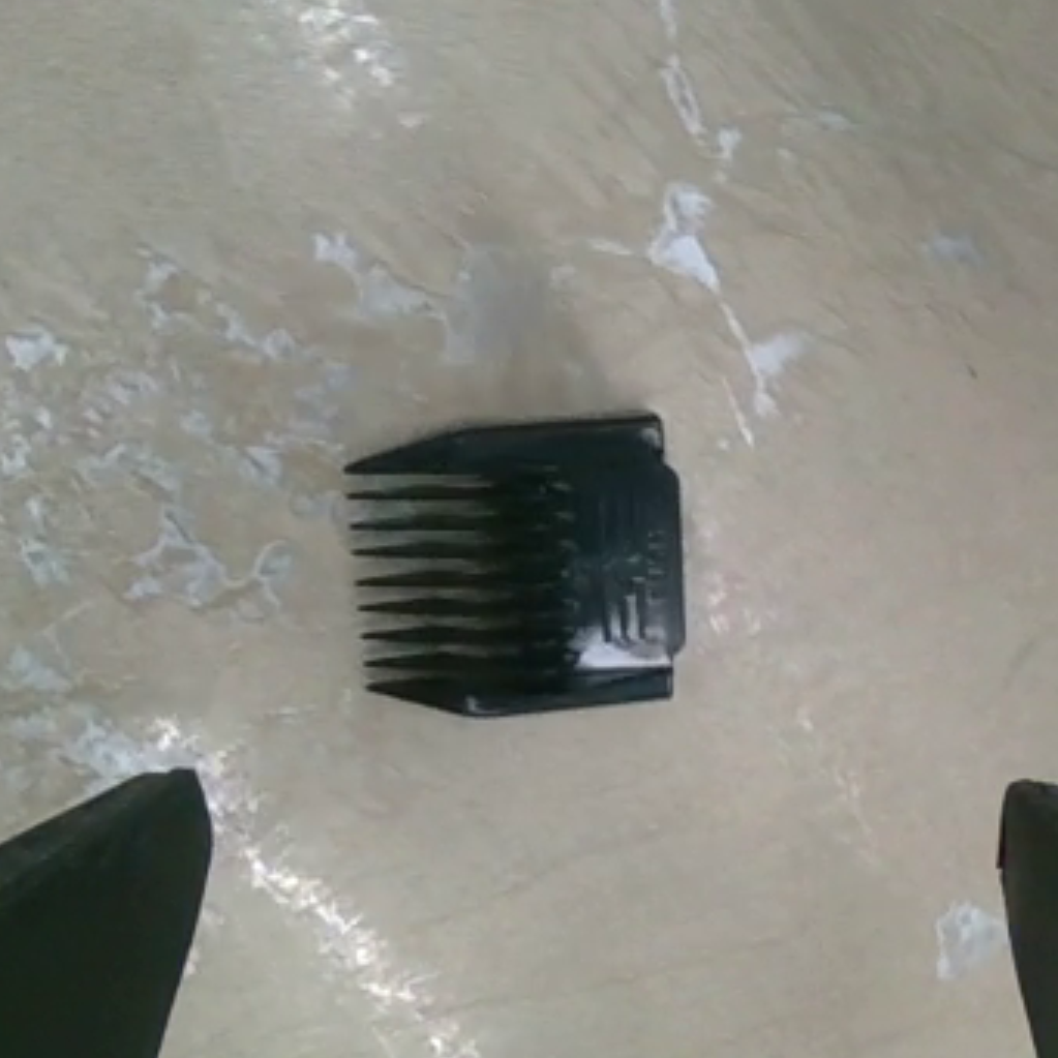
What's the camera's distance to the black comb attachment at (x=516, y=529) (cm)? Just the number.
21.9
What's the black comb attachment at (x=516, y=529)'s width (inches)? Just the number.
2.1
